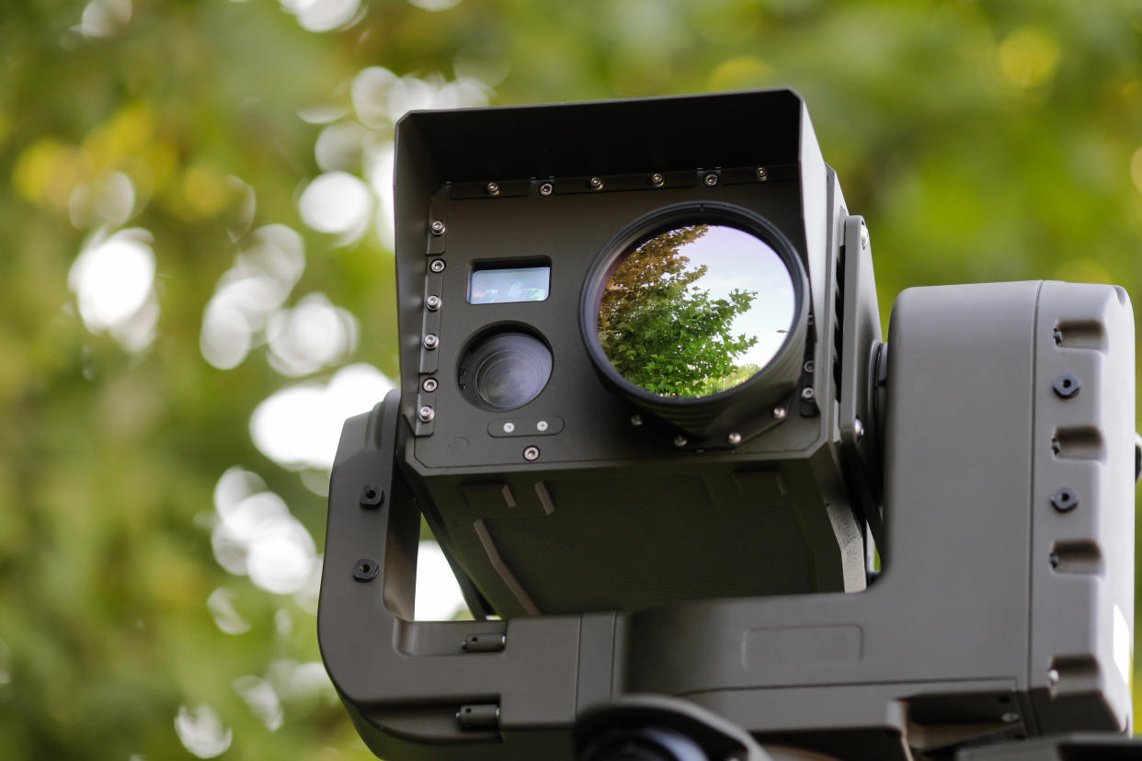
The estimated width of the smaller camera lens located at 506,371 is 0.05m.
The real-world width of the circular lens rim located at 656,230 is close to 0.13m.
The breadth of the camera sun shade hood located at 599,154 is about 0.25m.
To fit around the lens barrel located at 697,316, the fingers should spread 0.13m.
